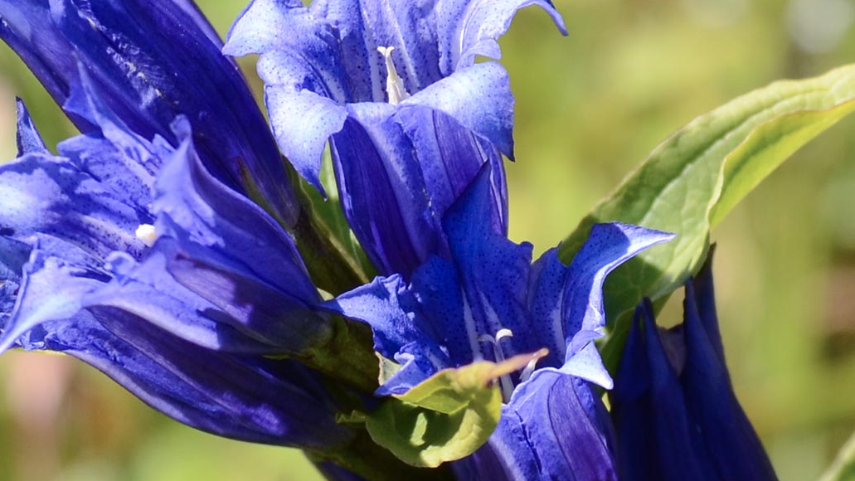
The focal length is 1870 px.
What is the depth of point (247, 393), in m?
0.192
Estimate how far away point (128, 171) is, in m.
0.179
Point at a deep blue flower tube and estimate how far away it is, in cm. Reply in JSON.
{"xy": [695, 467], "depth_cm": 20.3}
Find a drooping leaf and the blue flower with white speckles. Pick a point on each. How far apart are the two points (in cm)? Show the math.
Drooping leaf: pixel (442, 415), depth ≈ 18.3 cm
Blue flower with white speckles: pixel (392, 90), depth ≈ 19.7 cm
Gap in the image plane ≈ 3.3 cm
Depth gap = 19.7 − 18.3 = 1.4 cm
Straight-line distance = √(gap in the image plane² + depth gap²) = √(3.3² + 1.4²) = 3.6 cm
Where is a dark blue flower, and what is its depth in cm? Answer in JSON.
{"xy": [102, 11], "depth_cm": 18.5}
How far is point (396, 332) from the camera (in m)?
0.179
